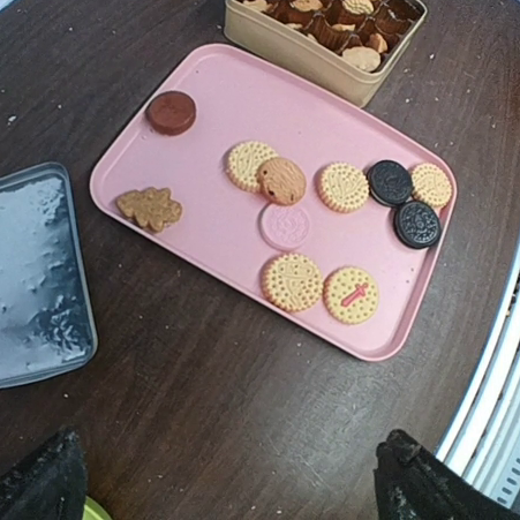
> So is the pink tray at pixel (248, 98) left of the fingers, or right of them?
Right.
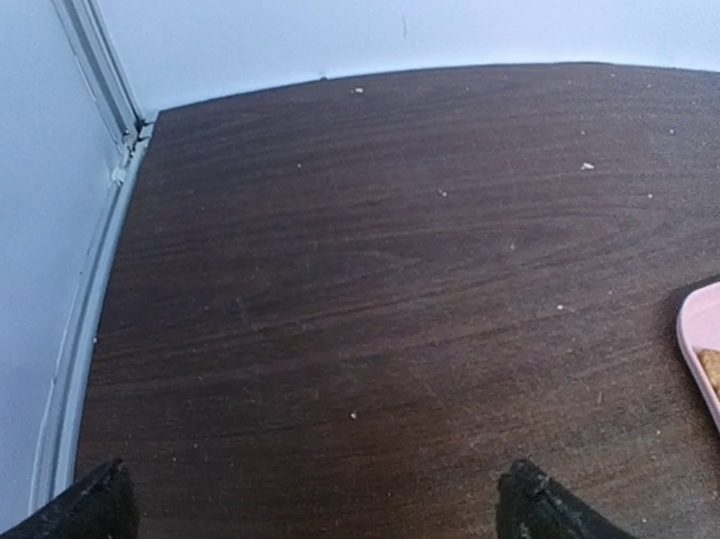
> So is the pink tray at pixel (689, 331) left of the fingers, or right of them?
Right.
